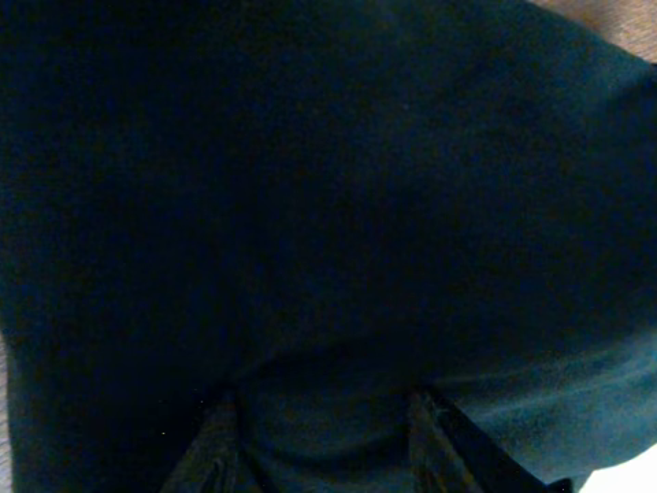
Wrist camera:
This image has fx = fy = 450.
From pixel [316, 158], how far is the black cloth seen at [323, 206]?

1.1 cm

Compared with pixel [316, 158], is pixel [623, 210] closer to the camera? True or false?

false

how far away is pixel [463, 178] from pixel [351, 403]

6.4 cm

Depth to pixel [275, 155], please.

10.0 cm

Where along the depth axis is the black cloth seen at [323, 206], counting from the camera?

10.5 cm

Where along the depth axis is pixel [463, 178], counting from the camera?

11.7 cm

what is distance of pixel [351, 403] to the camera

10.8 cm

